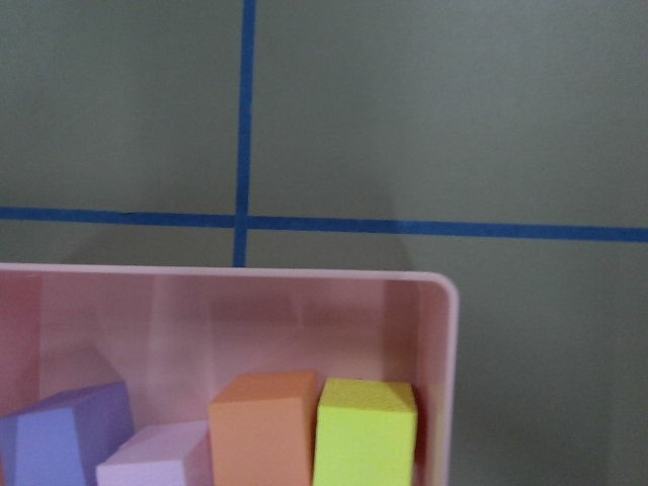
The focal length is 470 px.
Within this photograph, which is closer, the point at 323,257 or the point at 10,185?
the point at 323,257

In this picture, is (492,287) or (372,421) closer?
(372,421)

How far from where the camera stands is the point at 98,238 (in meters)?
0.370

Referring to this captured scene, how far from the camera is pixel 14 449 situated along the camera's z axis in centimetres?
31.2

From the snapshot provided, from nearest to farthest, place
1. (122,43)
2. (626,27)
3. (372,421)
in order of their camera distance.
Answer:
(372,421) → (626,27) → (122,43)

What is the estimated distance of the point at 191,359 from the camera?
35.7 cm

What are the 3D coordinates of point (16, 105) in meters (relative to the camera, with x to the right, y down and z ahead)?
(-0.249, -0.110, 0.377)

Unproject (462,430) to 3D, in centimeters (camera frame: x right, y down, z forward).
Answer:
(10.0, 13.7, 33.8)

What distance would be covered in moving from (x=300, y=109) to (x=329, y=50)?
4.9 centimetres

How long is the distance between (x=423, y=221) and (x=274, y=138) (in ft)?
0.418

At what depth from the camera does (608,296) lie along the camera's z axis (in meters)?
0.326

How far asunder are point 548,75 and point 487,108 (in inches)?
1.86

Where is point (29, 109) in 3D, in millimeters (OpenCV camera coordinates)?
(-237, -106, 376)

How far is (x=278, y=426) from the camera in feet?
0.934

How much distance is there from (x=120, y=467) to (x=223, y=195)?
197 mm

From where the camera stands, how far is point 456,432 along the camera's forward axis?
0.339 metres

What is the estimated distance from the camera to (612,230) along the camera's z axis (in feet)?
1.067

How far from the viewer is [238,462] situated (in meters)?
0.288

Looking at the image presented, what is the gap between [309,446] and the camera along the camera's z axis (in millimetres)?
290

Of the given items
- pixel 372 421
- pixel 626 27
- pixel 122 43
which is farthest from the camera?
pixel 122 43

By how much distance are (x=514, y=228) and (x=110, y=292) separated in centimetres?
30.8

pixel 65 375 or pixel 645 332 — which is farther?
pixel 65 375

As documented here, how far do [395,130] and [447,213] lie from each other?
7.1cm
